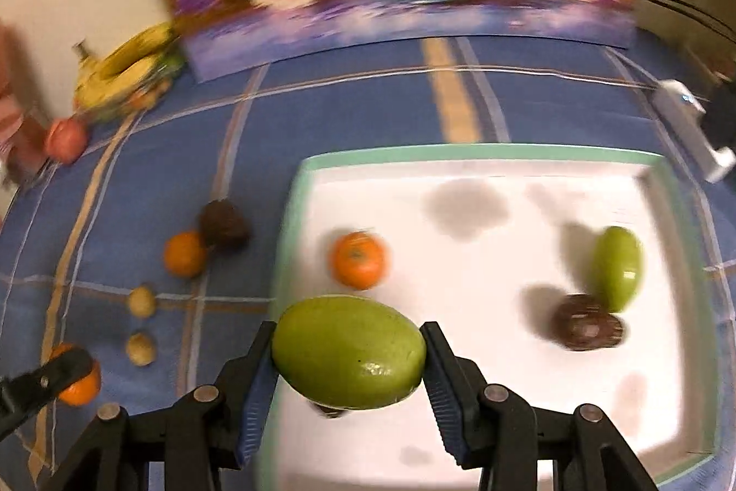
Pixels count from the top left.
will need to grip the green mango located at (348, 352), how wide is it
Use m. A rough figure will do. Tell me briefly.
Looks like 0.05 metres.
What's nearer the camera in this picture, the green mango located at (348, 352) or the blue plaid tablecloth located at (348, 107)? Tell me briefly.
It's the green mango.
What's the range from the camera to the white tray located at (512, 156) in m? A rough figure will do. Tell me briefly.
Around 0.21 metres.
